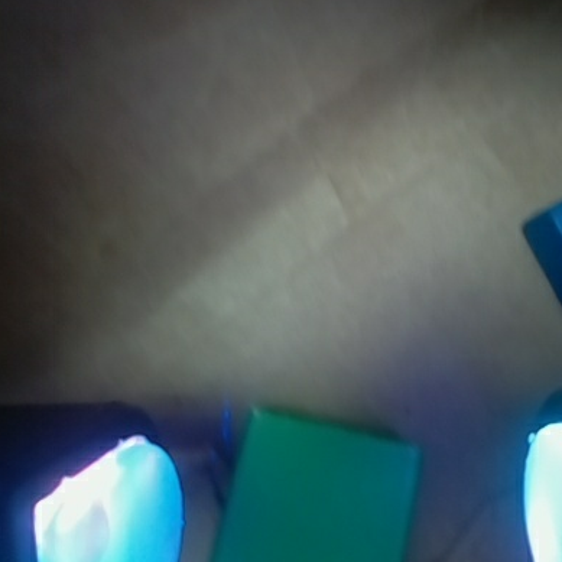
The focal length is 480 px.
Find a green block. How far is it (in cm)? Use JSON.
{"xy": [317, 520], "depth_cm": 7.4}
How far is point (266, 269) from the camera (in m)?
0.093
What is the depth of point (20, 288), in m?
0.088
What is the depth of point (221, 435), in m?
0.090
